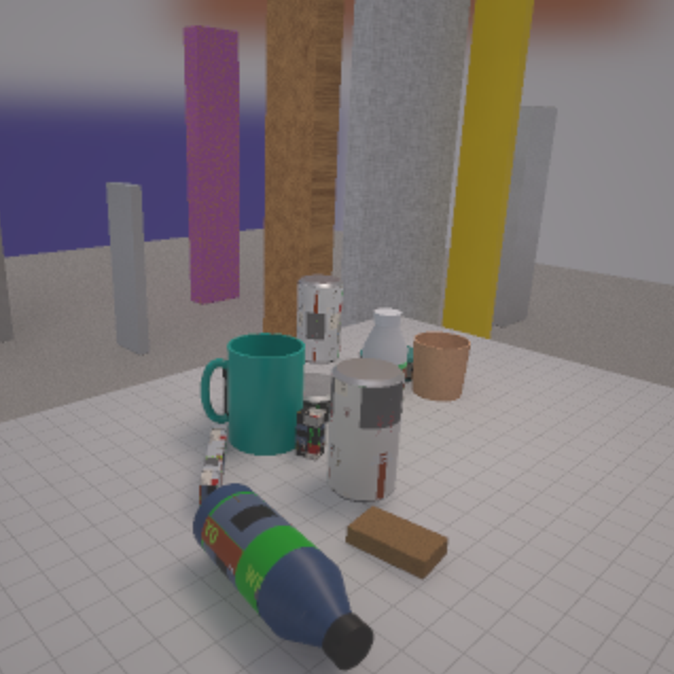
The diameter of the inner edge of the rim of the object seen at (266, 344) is 77 mm.
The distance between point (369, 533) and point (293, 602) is 133 mm.
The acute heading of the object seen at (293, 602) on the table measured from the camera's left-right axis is 51 degrees.
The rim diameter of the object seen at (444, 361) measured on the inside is 67 mm.
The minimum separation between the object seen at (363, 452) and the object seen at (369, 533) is 25 mm.
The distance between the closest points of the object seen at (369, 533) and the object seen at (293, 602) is 58 mm.
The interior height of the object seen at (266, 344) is 107 mm.
